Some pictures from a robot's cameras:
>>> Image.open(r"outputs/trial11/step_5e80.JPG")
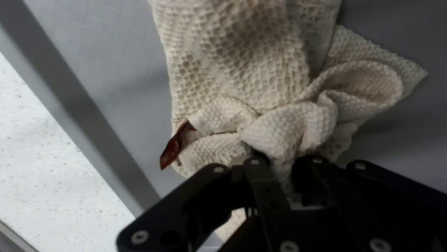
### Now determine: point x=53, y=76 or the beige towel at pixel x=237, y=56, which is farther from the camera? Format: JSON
{"estimate": "point x=53, y=76"}

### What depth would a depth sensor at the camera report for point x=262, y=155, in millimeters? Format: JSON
{"estimate_mm": 135}

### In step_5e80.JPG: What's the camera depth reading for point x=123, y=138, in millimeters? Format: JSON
{"estimate_mm": 184}

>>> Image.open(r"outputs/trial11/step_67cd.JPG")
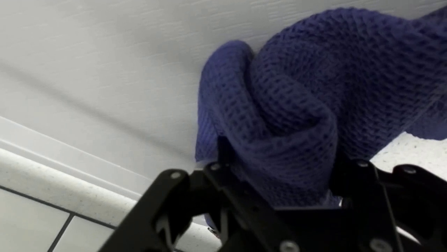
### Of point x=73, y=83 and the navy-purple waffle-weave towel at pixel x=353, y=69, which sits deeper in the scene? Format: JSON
{"estimate": "point x=73, y=83"}

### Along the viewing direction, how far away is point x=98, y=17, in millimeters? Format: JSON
{"estimate_mm": 152}

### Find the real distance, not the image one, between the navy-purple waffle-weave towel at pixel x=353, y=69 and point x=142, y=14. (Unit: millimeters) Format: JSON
{"estimate_mm": 122}

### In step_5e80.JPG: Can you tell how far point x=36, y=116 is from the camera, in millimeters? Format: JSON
{"estimate_mm": 182}

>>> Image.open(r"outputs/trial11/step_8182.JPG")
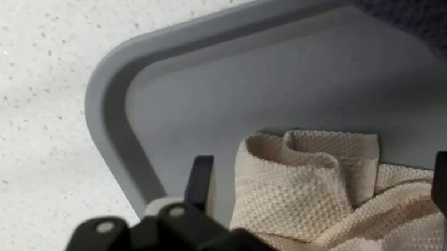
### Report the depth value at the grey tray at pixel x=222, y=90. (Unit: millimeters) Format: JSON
{"estimate_mm": 249}

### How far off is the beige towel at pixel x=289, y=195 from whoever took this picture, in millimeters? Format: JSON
{"estimate_mm": 242}

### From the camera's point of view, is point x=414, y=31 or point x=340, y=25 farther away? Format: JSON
{"estimate": "point x=340, y=25"}

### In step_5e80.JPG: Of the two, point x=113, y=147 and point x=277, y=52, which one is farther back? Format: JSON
{"estimate": "point x=113, y=147"}

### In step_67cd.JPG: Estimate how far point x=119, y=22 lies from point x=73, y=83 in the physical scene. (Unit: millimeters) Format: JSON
{"estimate_mm": 65}

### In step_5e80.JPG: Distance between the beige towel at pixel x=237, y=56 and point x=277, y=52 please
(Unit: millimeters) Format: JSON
{"estimate_mm": 21}

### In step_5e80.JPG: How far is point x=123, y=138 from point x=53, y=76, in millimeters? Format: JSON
{"estimate_mm": 58}

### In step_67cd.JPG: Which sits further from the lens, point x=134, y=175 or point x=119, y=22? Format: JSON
{"estimate": "point x=134, y=175"}

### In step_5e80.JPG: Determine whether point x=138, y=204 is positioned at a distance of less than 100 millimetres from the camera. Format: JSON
{"estimate": false}

